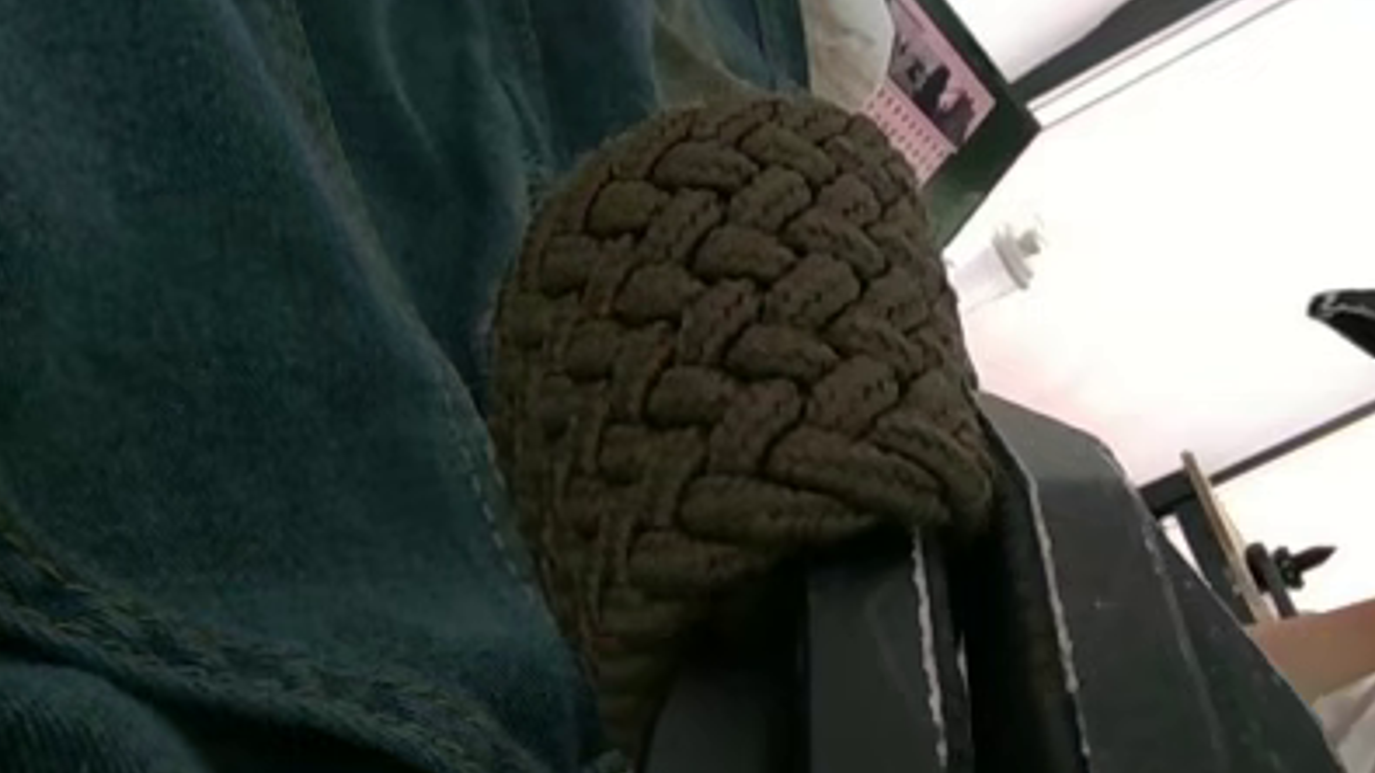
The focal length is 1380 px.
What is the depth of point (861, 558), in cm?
7.1
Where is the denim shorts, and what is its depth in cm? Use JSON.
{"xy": [60, 252], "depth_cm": 14.5}
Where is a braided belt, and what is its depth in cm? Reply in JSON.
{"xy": [736, 360], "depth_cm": 7.6}
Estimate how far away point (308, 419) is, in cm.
17.0
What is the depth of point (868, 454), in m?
0.073
